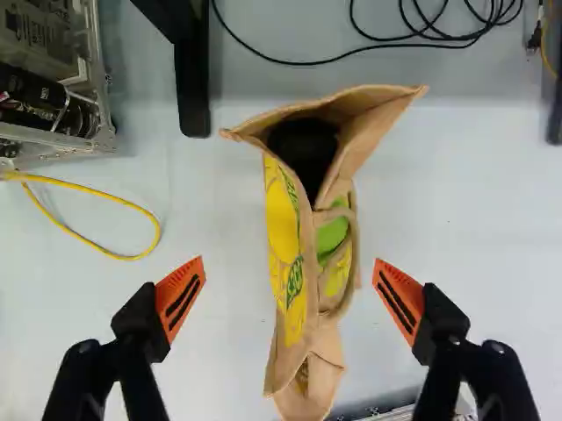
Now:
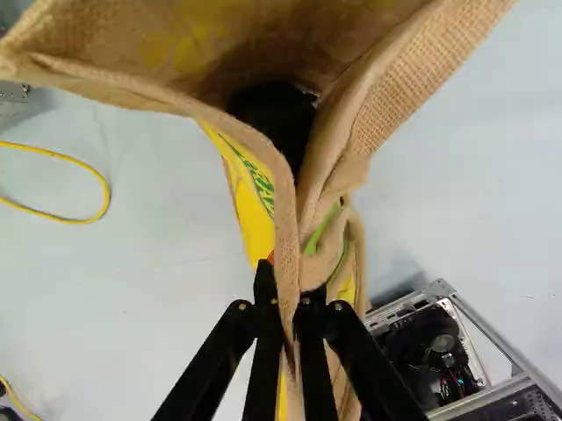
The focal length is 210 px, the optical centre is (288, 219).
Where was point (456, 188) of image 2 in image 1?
[482, 304]
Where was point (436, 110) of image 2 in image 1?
[473, 234]
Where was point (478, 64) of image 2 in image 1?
[515, 204]
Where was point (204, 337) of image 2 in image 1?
[204, 396]
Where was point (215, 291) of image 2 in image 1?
[229, 352]
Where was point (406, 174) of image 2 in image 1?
[438, 282]
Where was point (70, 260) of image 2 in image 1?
[99, 289]
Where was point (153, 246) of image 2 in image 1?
hidden
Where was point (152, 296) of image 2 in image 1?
hidden
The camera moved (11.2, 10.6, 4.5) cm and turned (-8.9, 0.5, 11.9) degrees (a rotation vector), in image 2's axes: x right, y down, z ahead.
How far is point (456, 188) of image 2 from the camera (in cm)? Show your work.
In image 1: (482, 304)
Lens distortion: too large to triangulate
Depth ≈ 50.2 cm
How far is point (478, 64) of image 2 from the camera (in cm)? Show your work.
In image 1: (515, 204)
Lens distortion: too large to triangulate
Depth ≈ 42.3 cm
